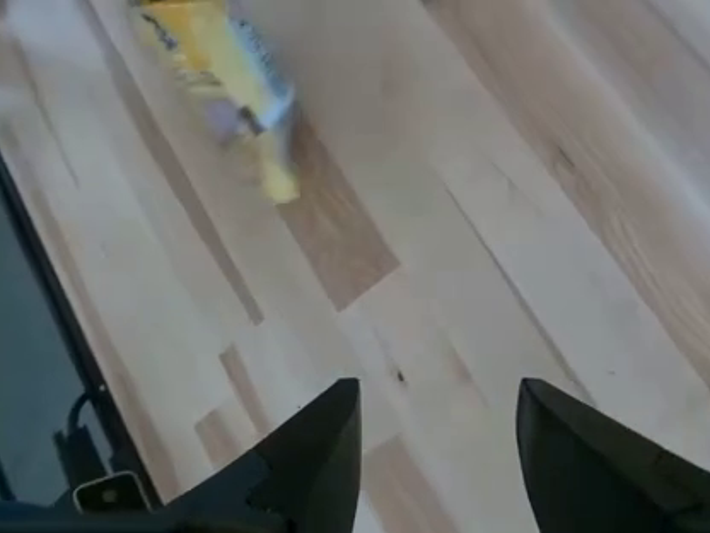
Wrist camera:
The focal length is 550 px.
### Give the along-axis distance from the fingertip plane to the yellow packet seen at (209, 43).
7.1 in from the fingertips.

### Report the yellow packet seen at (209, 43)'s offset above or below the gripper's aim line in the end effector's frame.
Move the gripper 3.2 in up.

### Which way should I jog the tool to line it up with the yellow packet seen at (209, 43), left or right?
Left!

